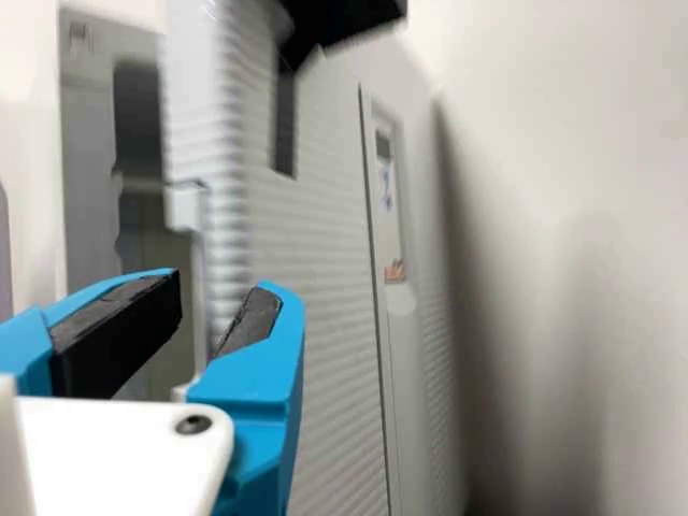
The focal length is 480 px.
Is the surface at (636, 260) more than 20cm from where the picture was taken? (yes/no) yes
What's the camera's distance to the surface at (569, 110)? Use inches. 17.2in.
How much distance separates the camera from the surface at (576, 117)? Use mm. The surface at (576, 117) sits about 435mm away.
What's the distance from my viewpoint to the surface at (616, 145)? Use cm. 42.1cm.
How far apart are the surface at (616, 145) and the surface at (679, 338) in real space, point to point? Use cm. Close to 16.9cm.
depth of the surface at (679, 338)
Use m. That's 0.397m.
